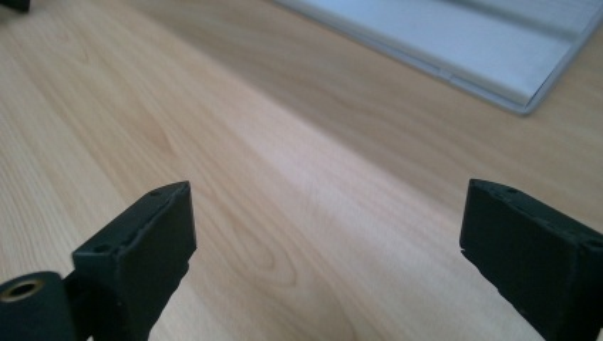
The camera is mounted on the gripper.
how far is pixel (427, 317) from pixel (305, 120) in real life 13.6 centimetres.
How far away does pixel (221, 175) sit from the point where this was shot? 18.9 centimetres.
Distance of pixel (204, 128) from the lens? 21.2 centimetres.
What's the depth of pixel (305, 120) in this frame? 21.2 centimetres.
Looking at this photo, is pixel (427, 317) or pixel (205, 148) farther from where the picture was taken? Pixel (205, 148).
